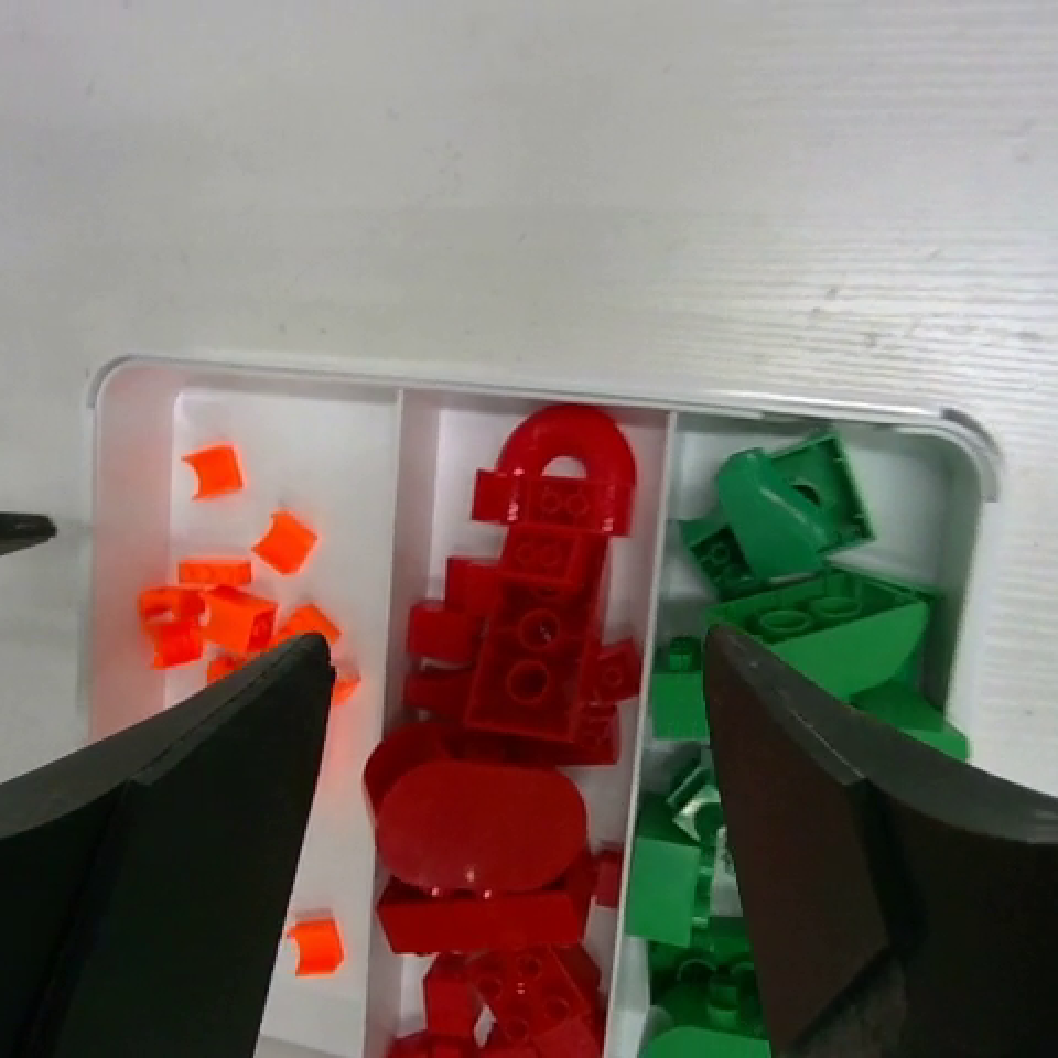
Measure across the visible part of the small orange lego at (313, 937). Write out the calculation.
Real span ≈ 2.0 cm
Edge pixels: (309, 917), (322, 975)
Span in pixels = √((322 − 309)² + (975 − 917)²) = 59 px
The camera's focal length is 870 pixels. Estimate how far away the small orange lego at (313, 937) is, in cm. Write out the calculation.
Distance = focal length × real span / span in pixels = 870 × 2.0 / 59 = 29.5 cm
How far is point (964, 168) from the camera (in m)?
0.250
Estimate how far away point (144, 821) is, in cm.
8.0
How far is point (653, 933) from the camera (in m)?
0.254
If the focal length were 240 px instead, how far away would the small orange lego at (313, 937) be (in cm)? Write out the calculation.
Distance = focal length × real span / span in pixels = 240 × 2.0 / 59 = 8.1 cm
